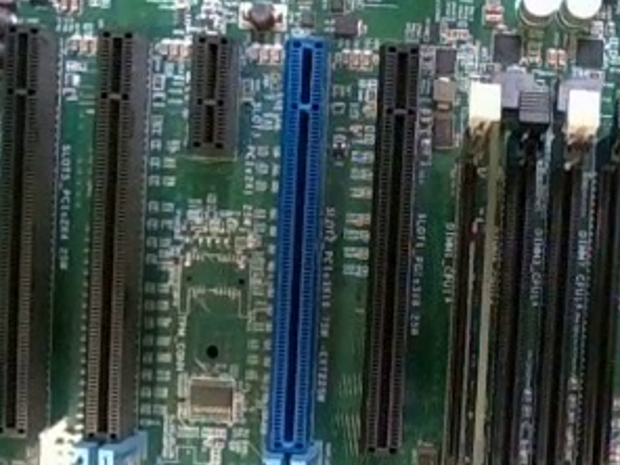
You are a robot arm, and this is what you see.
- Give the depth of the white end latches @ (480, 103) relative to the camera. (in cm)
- roughly 16.8 cm
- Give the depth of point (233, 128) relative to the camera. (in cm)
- roughly 18.7 cm
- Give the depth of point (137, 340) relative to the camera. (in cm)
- roughly 18.9 cm
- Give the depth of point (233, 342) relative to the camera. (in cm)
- roughly 18.9 cm
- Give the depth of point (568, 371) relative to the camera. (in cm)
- roughly 17.9 cm
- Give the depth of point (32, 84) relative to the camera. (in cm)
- roughly 18.5 cm
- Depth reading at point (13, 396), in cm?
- roughly 18.4 cm
